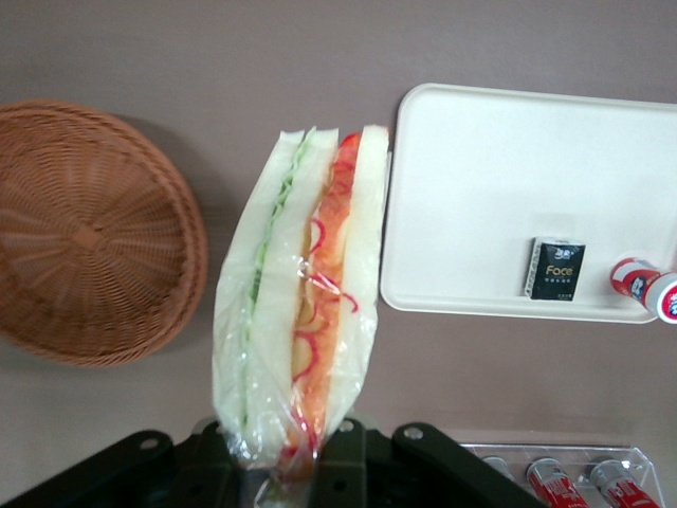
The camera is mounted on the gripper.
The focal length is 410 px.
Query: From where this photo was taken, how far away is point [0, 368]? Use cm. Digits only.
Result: 53.9
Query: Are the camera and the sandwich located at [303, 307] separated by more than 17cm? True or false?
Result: False.
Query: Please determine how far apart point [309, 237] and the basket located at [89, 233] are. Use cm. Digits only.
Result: 43.5
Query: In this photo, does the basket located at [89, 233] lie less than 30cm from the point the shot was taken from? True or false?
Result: False.
